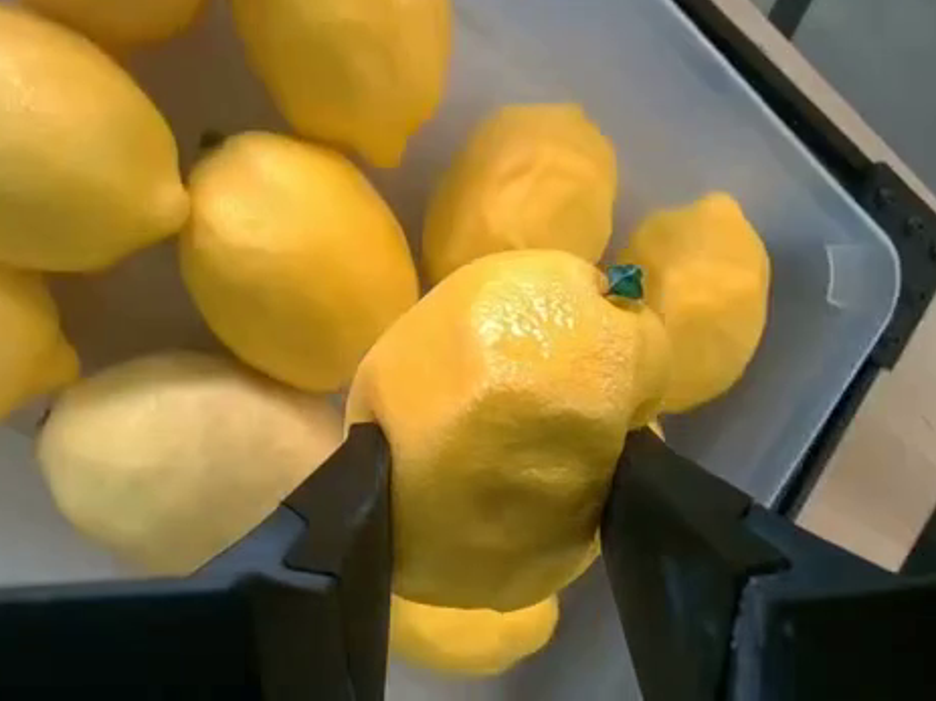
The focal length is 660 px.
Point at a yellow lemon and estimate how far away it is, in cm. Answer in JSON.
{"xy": [508, 384], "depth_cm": 9.4}
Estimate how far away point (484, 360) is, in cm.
9.5
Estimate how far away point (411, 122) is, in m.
0.16
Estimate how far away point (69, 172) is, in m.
0.13
